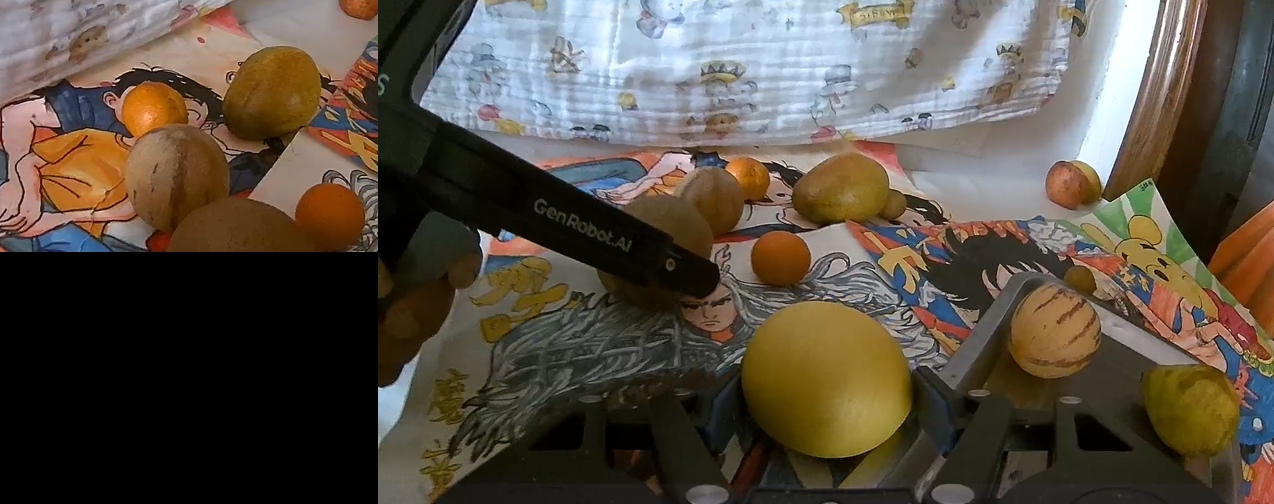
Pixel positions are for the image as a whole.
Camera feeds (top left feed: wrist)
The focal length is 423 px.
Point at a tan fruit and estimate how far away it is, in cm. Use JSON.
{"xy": [177, 179], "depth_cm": 16.8}
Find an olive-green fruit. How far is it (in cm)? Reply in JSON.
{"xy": [274, 93], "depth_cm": 24.2}
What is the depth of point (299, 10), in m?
0.498
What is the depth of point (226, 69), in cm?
33.2
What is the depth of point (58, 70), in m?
0.217
